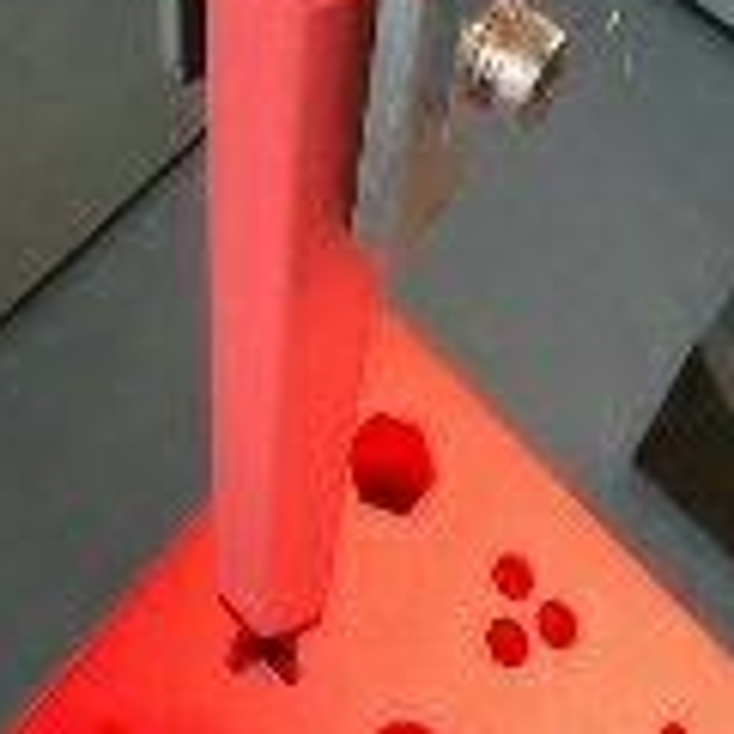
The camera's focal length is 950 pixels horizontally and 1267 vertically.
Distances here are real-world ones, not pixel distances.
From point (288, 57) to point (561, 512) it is 28.2 centimeters.
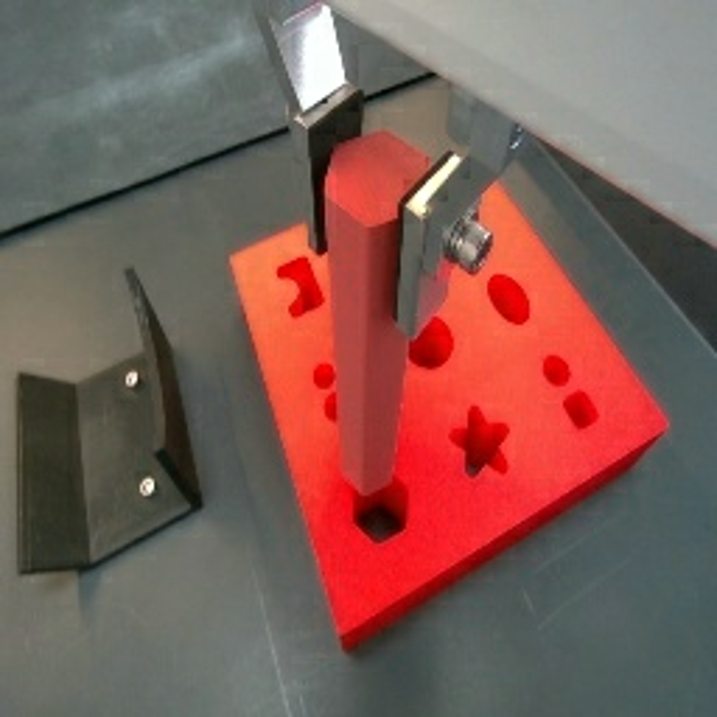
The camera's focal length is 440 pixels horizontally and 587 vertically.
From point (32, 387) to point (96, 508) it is 8.6 centimeters.
